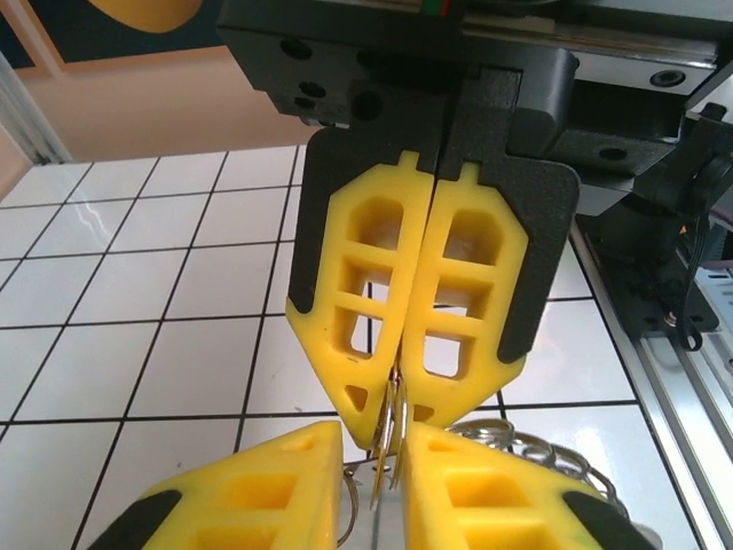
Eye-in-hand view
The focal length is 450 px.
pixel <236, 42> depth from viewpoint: 3.8 in.
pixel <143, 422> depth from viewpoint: 14.2 in.
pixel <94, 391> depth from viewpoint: 15.2 in.
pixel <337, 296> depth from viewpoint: 3.7 in.
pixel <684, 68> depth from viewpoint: 3.4 in.
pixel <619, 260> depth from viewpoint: 16.1 in.
